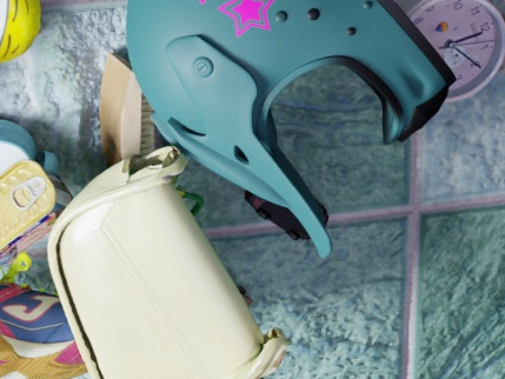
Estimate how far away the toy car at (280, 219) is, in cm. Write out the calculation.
Edges: (244, 198), (328, 217)
Physical size ≈ 8.1 cm
Apparent size = √((328 − 244)² + (217 − 198)²) = 86 px
Focal length ≈ 1080 px
Distance from the camera = focal length × physical size ÷ apparent size = 1080 × 8.1 ÷ 86 = 101.7 cm
